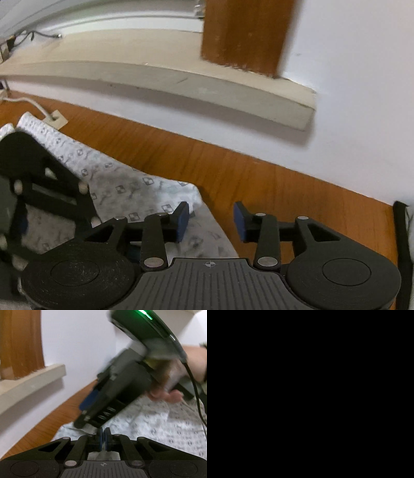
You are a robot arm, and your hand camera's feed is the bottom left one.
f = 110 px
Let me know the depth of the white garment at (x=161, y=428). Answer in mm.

193 millimetres.

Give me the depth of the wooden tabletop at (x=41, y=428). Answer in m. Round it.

0.21 metres.

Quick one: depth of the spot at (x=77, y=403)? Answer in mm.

310 millimetres.

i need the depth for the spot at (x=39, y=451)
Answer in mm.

61 millimetres.

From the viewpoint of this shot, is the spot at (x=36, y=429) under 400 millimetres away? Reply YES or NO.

YES.

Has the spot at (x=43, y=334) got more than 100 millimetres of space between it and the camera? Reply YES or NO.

YES.

